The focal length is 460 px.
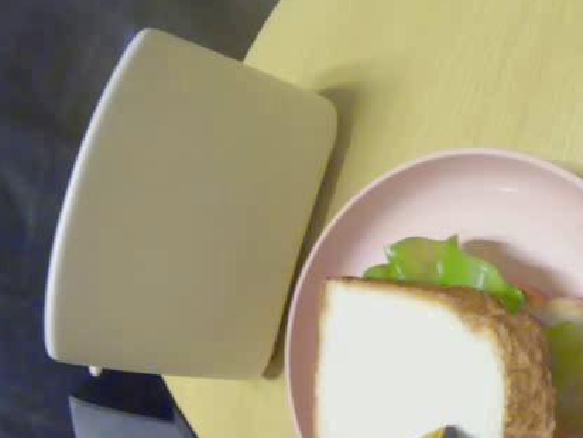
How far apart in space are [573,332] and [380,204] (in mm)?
125

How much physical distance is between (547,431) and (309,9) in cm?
52.8

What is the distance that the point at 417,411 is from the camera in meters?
0.141

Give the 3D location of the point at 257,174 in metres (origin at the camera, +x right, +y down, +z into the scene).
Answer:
(-0.023, -0.032, 0.297)

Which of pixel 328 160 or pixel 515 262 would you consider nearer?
pixel 515 262

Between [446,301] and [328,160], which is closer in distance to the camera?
[446,301]

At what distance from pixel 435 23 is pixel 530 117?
136 millimetres

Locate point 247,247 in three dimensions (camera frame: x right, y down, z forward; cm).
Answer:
(-2.9, 2.0, 30.3)

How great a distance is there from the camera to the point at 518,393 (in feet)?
0.330

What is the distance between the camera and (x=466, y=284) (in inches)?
6.59

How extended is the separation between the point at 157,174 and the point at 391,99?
0.520 feet

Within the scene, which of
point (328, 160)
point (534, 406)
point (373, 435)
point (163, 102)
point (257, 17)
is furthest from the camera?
point (257, 17)

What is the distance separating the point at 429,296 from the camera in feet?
0.473

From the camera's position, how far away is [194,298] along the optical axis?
11.47 inches

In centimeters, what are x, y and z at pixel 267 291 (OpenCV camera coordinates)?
(-1.8, 5.5, 31.6)

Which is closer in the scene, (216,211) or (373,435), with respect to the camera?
(373,435)

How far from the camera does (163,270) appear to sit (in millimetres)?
277

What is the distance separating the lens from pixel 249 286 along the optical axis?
309 millimetres

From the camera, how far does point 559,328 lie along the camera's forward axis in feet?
0.439

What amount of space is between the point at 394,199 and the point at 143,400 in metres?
0.948

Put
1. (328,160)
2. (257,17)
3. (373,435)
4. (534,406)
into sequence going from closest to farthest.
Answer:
1. (534,406)
2. (373,435)
3. (328,160)
4. (257,17)

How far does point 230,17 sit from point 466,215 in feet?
2.355

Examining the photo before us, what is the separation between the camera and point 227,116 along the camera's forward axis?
280mm
